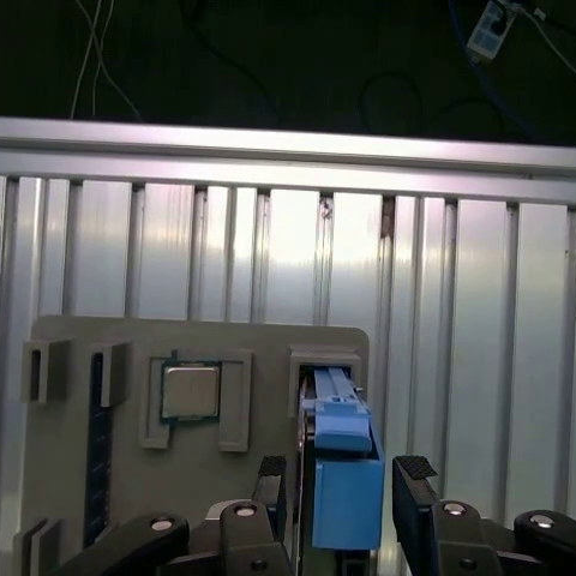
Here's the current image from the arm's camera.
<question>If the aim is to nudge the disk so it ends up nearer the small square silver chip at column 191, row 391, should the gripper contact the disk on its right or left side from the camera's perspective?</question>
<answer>right</answer>
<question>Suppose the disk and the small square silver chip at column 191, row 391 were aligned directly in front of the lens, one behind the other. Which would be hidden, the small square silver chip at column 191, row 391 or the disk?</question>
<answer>the small square silver chip</answer>
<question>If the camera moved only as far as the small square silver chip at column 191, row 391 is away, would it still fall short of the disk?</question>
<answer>no</answer>
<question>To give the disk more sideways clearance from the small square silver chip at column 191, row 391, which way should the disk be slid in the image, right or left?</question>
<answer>right</answer>
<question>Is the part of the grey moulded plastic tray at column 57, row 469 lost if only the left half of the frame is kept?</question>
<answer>no</answer>
